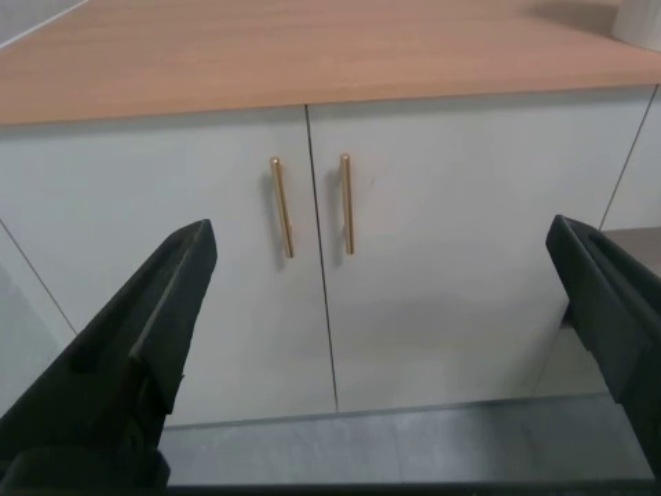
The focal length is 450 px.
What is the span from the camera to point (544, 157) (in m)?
0.55

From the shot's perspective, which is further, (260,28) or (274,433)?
(274,433)

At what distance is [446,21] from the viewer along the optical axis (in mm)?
700

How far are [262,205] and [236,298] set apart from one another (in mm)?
176

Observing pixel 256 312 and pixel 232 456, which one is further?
pixel 232 456

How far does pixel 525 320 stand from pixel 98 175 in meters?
0.69

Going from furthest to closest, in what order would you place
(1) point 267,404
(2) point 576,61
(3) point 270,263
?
(1) point 267,404
(3) point 270,263
(2) point 576,61

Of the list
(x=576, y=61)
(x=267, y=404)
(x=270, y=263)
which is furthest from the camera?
(x=267, y=404)

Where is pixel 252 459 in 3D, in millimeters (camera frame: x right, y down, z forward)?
(-173, 470, 990)

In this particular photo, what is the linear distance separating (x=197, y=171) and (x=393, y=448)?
763 mm

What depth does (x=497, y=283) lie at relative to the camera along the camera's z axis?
69.9 cm

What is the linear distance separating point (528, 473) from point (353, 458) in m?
0.37

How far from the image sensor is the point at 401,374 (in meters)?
0.85

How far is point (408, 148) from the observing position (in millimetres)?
529

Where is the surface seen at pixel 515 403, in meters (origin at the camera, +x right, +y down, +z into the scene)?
(0.441, 0.369, 1.036)

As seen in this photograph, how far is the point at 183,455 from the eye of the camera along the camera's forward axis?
1007 millimetres

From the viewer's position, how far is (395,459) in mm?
967

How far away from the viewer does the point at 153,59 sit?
0.57 metres

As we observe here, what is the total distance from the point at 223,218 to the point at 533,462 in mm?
845

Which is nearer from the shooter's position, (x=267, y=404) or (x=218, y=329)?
(x=218, y=329)

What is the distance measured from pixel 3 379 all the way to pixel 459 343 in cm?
69.4

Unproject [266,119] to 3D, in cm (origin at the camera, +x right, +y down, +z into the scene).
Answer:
(-7.0, -14.0, 49.1)

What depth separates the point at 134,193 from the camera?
0.54 metres
